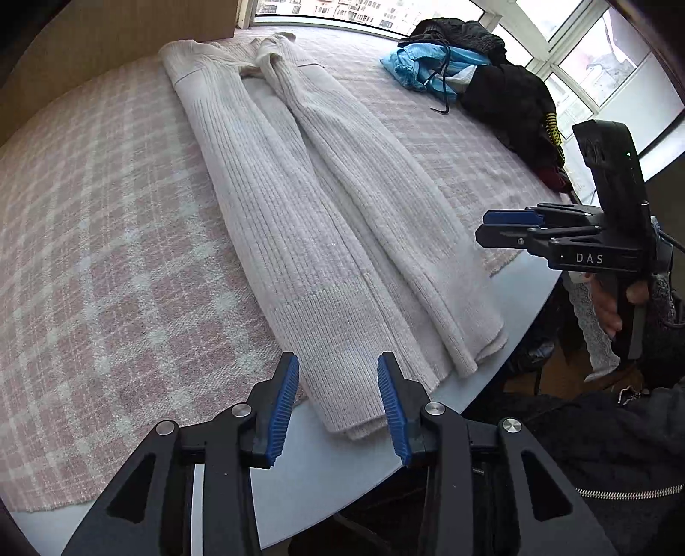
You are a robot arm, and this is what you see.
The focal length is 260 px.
In this picture, how far from the camera is the spot at <281, 395>? Measure in millimeters. 85 mm
In this picture, how far from the camera is the spot at <458, 143>? Measure in millimeters. 287 mm
In this picture, how far from the camera is the spot at <402, 243>? Measure in millimeters. 168 mm
In this picture, how far from the camera is the spot at <330, 216>? Measure in millimeters. 150 mm
In this picture, how far from the camera is the spot at <166, 291>? Measure in millimeters. 126 mm
In this picture, how far from the camera is the spot at <259, 75>? Measure in millimeters. 202 mm
What's the depth of the spot at <367, 229> in this frame? Measure in millimeters. 170 mm
